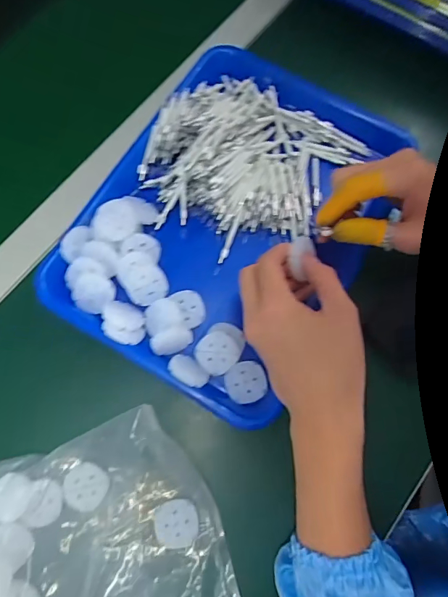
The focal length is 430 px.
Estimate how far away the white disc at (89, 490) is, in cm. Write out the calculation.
Endpoints: (86, 461), (86, 512)
True span ≈ 4.3 cm
Span in the image = 512 − 461 = 51 px
Distance = focal length × true span ÷ span in the image = 430 × 4.3 ÷ 51 = 36.3 cm
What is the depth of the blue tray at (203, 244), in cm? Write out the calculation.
Endpoints: (310, 82), (150, 373)
True span ≈ 32.3 cm
Span in the image = √((310 − 150)² + (373 − 82)²) = 332 px
Distance = focal length × true span ÷ span in the image = 430 × 32.3 ÷ 332 = 41.8 cm
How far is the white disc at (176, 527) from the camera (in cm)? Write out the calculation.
Endpoints: (176, 498), (176, 549)
True span ≈ 4.2 cm
Span in the image = 549 − 498 = 51 px
Distance = focal length × true span ÷ span in the image = 430 × 4.2 ÷ 51 = 35.4 cm
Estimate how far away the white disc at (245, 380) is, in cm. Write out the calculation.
Endpoints: (223, 382), (268, 382)
True span ≈ 3.9 cm
Span in the image = 268 − 223 = 45 px
Distance = focal length × true span ÷ span in the image = 430 × 3.9 ÷ 45 = 37.3 cm
